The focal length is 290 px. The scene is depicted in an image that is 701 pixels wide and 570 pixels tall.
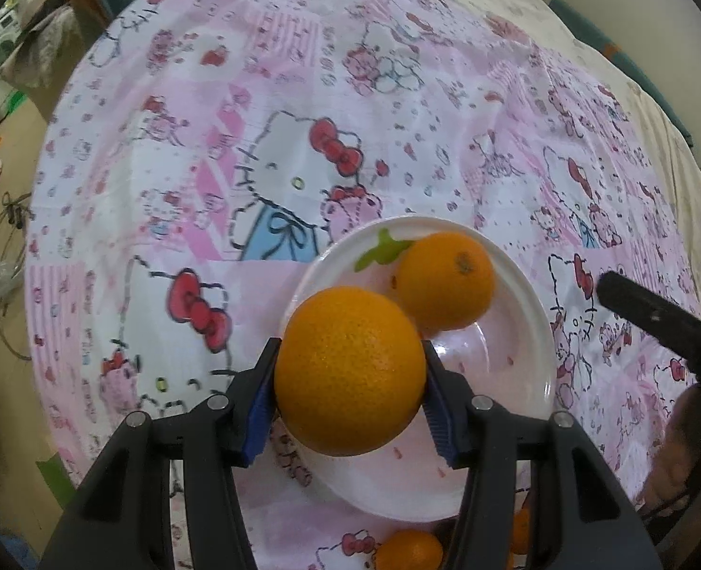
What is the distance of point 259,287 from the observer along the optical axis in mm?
167

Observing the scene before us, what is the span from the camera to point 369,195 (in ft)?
0.677

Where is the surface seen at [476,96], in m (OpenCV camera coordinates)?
(0.155, -0.228, 0.279)

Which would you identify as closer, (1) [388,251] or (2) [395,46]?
(1) [388,251]

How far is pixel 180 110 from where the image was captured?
17.3cm

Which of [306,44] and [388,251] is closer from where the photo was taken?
[388,251]

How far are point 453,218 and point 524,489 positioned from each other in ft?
0.683

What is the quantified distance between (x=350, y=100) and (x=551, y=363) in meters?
0.281

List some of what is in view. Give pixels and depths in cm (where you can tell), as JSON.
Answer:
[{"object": "pink-and-white cartoon-cat printed cotton sheet", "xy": [299, 124], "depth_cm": 20.8}, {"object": "small orange citrus fruit", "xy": [408, 556]}]

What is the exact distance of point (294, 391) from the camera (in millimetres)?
80

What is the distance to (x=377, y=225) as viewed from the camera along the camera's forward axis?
0.602 feet

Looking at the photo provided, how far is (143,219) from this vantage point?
0.451 feet

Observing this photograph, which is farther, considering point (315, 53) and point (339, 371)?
point (315, 53)

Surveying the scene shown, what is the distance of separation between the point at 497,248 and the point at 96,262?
0.285 meters

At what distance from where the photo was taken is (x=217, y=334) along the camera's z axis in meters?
0.146

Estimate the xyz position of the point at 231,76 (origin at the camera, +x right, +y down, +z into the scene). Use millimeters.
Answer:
(-108, -187, 198)

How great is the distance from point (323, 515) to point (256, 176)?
0.227 metres

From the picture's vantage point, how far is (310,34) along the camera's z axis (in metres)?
0.242
